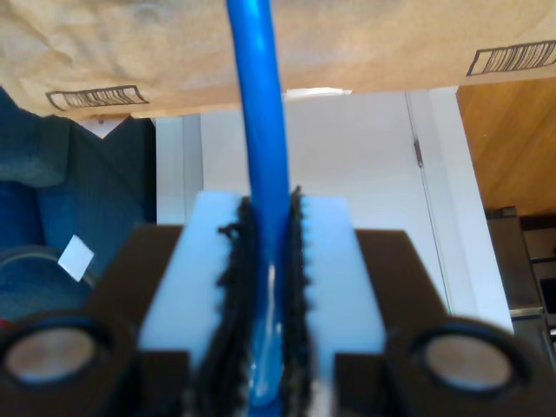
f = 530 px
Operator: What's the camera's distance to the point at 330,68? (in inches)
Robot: 17.0 inches.
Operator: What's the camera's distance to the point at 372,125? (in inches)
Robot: 70.3 inches.
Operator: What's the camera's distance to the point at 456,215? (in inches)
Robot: 64.6 inches.
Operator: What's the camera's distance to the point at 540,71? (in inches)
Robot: 18.4 inches.
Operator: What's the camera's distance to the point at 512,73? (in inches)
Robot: 18.3 inches.
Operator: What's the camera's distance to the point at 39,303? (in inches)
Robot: 43.7 inches.
